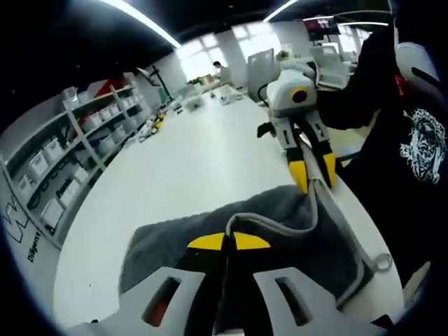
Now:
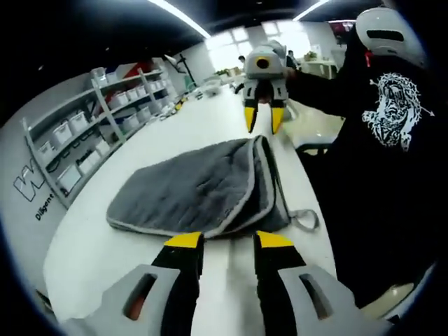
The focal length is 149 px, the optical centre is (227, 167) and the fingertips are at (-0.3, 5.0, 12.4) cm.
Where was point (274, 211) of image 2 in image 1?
[366, 271]
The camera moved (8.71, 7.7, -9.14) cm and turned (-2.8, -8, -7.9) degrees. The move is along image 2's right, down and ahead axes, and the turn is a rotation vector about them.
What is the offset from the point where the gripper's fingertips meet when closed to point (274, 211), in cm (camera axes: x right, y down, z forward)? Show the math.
Match in image 1: (366, 271)
Lens distortion: too large to triangulate
Depth by eye: about 14.7 cm
Right of the camera: about 5.0 cm
Down from the camera: about 4.5 cm
Offset = (right, down, depth) - fingertips = (5.0, 4.5, 14.7) - (-0.3, 5.0, 12.4) = (5.3, -0.5, 2.3) cm
Between the fingers? no
